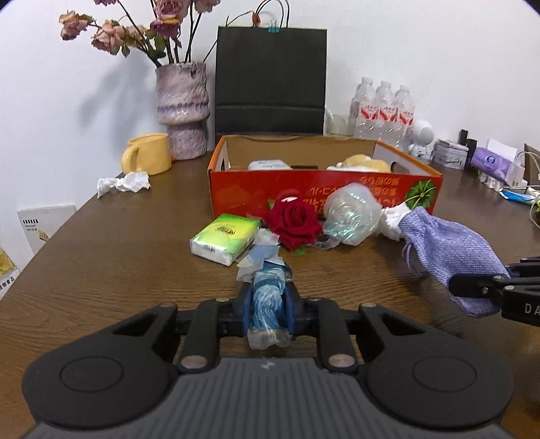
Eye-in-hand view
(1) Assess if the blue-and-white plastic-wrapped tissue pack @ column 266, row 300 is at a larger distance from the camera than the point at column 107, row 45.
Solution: nope
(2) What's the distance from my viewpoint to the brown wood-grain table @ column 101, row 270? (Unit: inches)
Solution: 9.3 inches
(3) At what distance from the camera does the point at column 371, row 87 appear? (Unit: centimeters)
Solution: 59.2 centimeters
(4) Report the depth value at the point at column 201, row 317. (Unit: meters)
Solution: 0.084 meters
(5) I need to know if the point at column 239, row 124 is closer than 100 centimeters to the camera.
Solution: yep
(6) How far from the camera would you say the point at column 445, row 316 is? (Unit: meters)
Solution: 0.186 meters
